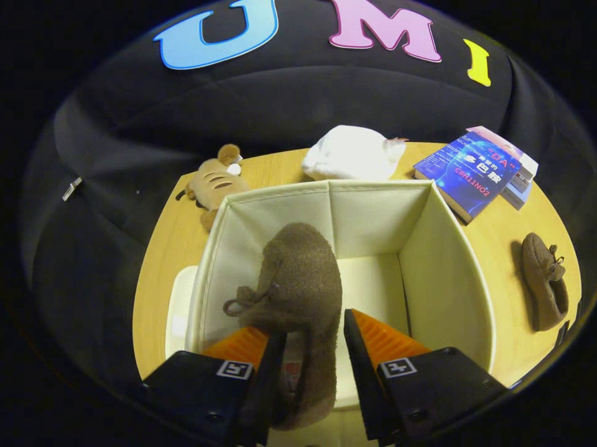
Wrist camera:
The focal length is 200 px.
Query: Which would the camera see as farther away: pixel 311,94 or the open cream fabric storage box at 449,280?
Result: pixel 311,94
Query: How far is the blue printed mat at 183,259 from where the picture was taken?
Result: no blue printed mat in this image
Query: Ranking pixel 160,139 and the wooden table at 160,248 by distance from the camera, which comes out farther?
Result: pixel 160,139
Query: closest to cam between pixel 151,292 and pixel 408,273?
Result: pixel 408,273
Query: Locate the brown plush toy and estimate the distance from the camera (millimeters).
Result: 216,184, 385mm
